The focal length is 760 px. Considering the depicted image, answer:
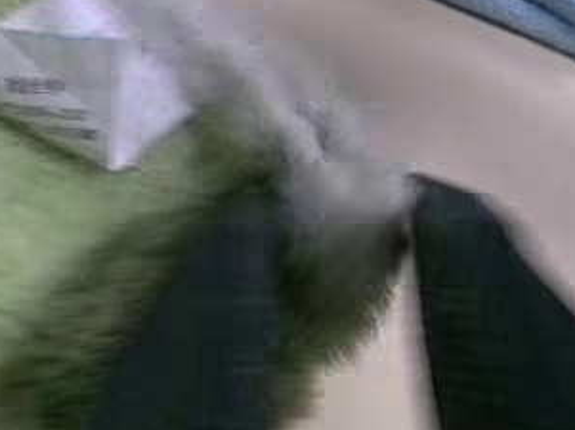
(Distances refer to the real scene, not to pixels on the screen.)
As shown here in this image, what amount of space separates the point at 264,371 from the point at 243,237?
1.9 centimetres

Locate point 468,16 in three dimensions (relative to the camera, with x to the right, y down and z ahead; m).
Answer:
(0.072, -0.079, 0.296)

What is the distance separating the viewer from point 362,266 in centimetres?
9.7

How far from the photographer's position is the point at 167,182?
0.345ft

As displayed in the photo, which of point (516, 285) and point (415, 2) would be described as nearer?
point (516, 285)

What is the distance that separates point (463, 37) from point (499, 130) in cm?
5.3

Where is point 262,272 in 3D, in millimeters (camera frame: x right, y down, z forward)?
(-3, 6, 81)

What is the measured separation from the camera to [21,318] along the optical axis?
0.086 meters

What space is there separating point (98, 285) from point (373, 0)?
197 millimetres

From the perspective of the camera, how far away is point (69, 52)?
0.333 ft

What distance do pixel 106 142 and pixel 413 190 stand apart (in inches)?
1.65

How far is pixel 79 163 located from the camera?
0.340 feet

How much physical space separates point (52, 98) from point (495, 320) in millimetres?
64

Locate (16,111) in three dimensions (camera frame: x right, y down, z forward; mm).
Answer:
(-38, -14, 102)

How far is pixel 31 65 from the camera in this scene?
101mm

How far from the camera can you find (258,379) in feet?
0.227

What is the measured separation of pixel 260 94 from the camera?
4.49 inches

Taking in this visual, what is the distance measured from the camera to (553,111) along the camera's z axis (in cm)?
27.3

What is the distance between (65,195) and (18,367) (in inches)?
1.01
